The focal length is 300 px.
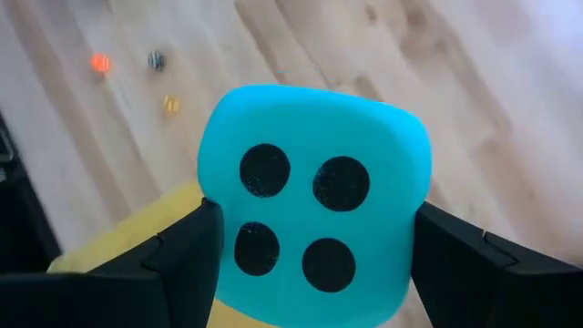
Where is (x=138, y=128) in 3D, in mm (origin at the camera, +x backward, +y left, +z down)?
(-349, 179, -40)

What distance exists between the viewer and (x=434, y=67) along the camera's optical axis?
318 millimetres

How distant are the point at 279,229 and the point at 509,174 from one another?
30.9 cm

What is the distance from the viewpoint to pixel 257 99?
0.094 meters

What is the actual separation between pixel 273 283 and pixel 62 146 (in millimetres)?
383

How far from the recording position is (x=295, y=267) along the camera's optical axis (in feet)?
0.311

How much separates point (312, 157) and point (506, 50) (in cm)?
33.3

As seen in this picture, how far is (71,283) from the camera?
38 millimetres

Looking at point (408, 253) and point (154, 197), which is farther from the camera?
point (154, 197)

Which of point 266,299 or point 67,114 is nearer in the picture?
point 266,299

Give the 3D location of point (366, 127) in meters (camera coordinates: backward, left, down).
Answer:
(-0.090, -0.023, -0.011)

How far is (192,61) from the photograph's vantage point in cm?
34.8

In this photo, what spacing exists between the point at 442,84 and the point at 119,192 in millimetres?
382

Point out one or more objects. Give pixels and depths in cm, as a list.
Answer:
- teal die (314, 205): 9.3 cm

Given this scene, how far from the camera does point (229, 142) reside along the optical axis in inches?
3.74

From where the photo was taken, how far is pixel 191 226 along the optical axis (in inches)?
3.15

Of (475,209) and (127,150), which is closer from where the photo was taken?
(475,209)

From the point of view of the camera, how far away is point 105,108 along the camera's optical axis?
35.6 cm
